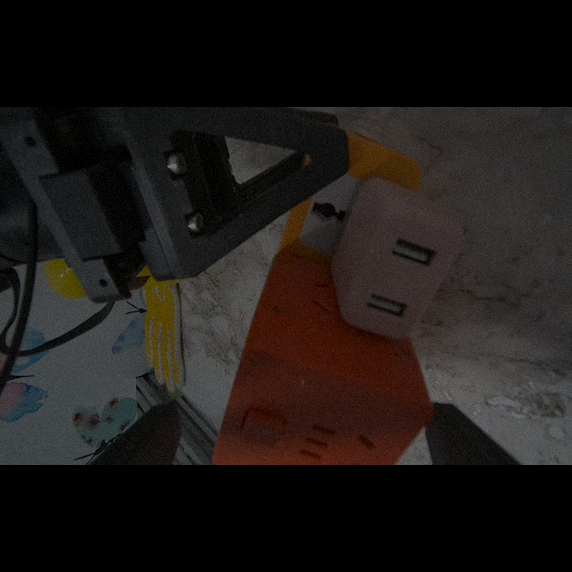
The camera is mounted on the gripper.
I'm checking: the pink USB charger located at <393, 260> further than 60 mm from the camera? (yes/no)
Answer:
Yes.
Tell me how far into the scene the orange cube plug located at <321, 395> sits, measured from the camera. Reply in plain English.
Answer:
Somewhere near 87 mm.
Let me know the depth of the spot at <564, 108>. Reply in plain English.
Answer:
I'd estimate 98 mm.
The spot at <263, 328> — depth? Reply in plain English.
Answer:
Approximately 90 mm.
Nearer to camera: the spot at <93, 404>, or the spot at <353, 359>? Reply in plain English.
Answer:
The spot at <353, 359>, it seems.
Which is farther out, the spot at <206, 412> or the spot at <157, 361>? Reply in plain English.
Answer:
That would be the spot at <157, 361>.
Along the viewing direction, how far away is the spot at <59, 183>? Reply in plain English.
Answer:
About 87 mm.
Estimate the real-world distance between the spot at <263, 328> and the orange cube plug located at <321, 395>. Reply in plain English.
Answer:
About 24 mm, straight-line.
